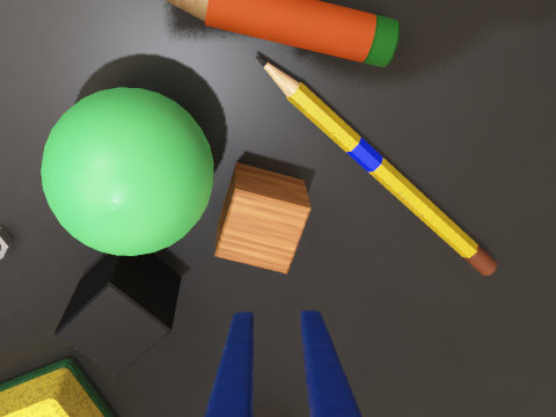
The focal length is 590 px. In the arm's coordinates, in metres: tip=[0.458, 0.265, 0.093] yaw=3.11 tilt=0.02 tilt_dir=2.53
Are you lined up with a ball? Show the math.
Ball: pixel (127, 172)
Spot straight below the gripper: (260, 119)
Gap right in the picture: about -0.044 m
Gap up in the picture: about 0.002 m
Picture right, in the arm's axes = (cos(yaw), sin(yaw)) = (cos(3.11), sin(3.11)) = (-1.000, 0.032)
Picture up, in the arm's axes = (-sin(yaw), cos(yaw)) = (-0.032, -1.000)
Move = gap right * picture right + gap up * picture up = -0.044 * (-1.000, 0.032) + 0.002 * (-0.032, -1.000) = (0.044, -0.003) m
Goal = tip + move = (0.458, 0.265) + (0.044, -0.003) = (0.502, 0.262) m
Distance to move = sqrt(0.044^2 + (-0.003)^2) = 0.044 m
Lined up (within 0.02 m)? 0.044 >= 0.02, so no
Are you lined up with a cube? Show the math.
Cube: pixel (262, 218)
Spot straight below the gripper: (260, 119)
Gap right in the picture: about -0.001 m
Gap up in the picture: about -0.030 m
Picture right, in the arm's axes = (cos(yaw), sin(yaw)) = (cos(3.11), sin(3.11)) = (-1.000, 0.032)
Picture up, in the arm's axes = (-sin(yaw), cos(yaw)) = (-0.032, -1.000)
Move = gap right * picture right + gap up * picture up = -0.001 * (-1.000, 0.032) + (-0.030) * (-0.032, -1.000) = (0.002, 0.030) m
Goal = tip + move = (0.458, 0.265) + (0.002, 0.030) = (0.460, 0.295) m
Distance to move = sqrt(0.002^2 + 0.030^2) = 0.030 m
Lined up (within 0.02 m)? 0.030 >= 0.02, so no
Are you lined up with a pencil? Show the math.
Pencil: pixel (380, 169)
Spot straight below the gripper: (260, 119)
Gap right in the picture: about 0.050 m
Gap up in the picture: about -0.020 m
Picture right, in the arm's axes = (cos(yaw), sin(yaw)) = (cos(3.11), sin(3.11)) = (-1.000, 0.032)
Picture up, in the arm's axes = (-sin(yaw), cos(yaw)) = (-0.032, -1.000)
Move = gap right * picture right + gap up * picture up = 0.050 * (-1.000, 0.032) + (-0.020) * (-0.032, -1.000) = (-0.049, 0.022) m
Goal = tip + move = (0.458, 0.265) + (-0.049, 0.022) = (0.409, 0.287) m
Distance to move = sqrt((-0.049)^2 + 0.022^2) = 0.054 m
Lined up (within 0.02 m)? 0.054 >= 0.02, so no
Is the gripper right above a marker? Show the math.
Marker: pixel (304, 26)
Spot straight below the gripper: (260, 119)
Gap right in the picture: about 0.017 m
Gap up in the picture: about 0.040 m
Picture right, in the arm's axes = (cos(yaw), sin(yaw)) = (cos(3.11), sin(3.11)) = (-1.000, 0.032)
Picture up, in the arm's axes = (-sin(yaw), cos(yaw)) = (-0.032, -1.000)
Move = gap right * picture right + gap up * picture up = 0.017 * (-1.000, 0.032) + 0.040 * (-0.032, -1.000) = (-0.018, -0.039) m
Goal = tip + move = (0.458, 0.265) + (-0.018, -0.039) = (0.440, 0.226) m
Distance to move = sqrt((-0.018)^2 + (-0.039)^2) = 0.043 m
Lined up (within 0.02 m)? 0.043 >= 0.02, so no
